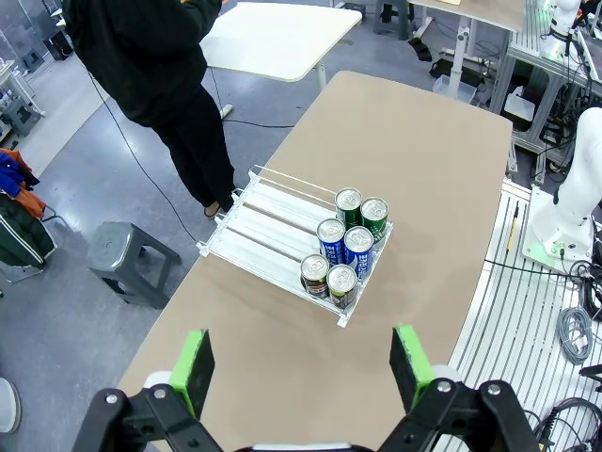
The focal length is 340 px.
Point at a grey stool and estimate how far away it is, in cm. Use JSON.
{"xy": [118, 244], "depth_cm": 142.0}
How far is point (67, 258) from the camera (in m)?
1.951
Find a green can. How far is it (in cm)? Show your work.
Position in the image: (374, 209)
Edge pixels: (362, 221), (386, 221)
Span in pixels = 386 - 362 = 24 px
Real span ≈ 4.4 cm
Depth = focal length · real span / span in pixels = 340 · 4.4 / 24 = 62.3 cm
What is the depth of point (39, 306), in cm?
177.8
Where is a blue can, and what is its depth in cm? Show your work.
Position in the image: (331, 230)
Edge pixels: (320, 242), (343, 242)
Span in pixels = 343 - 320 = 23 px
Real span ≈ 4.2 cm
Depth = focal length · real span / span in pixels = 340 · 4.2 / 23 = 62.1 cm
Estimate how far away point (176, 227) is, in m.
1.953
